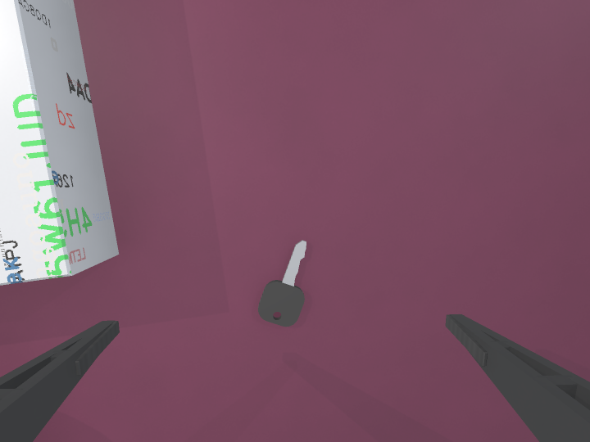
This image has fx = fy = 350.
Measured from the camera, pixel <348, 241> is 164 mm away.
The key at <284, 293> lies at roughly 161 mm from the camera.
Pixel <256, 267> sits 162 mm from the camera.
The z-distance from the camera to pixel <479, 190> is 167 mm.
From where the picture was taken, pixel <292, 105> is about 156 mm away.
Taking depth into account, pixel <292, 105> and the key at <284, 293> are 85 mm apart.
The camera is separated from pixel <117, 390> by 163 mm.
